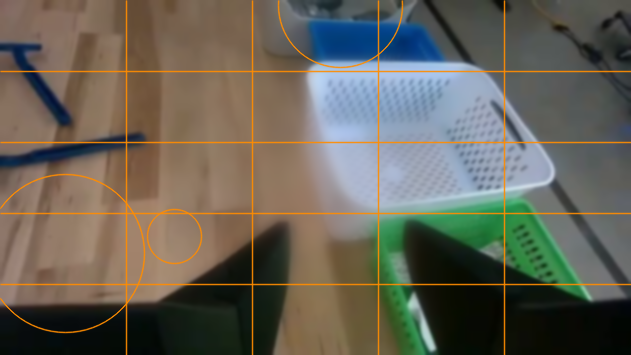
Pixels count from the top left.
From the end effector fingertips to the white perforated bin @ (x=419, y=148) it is 281 millimetres.
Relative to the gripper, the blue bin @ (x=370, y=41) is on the right.
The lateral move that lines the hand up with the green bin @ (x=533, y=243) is 174 millimetres to the right.
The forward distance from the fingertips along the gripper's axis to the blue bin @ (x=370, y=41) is 347 millimetres.
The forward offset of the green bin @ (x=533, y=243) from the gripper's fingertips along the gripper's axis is 142 millimetres.
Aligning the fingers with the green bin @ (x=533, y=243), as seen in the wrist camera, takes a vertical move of 94 millimetres down.
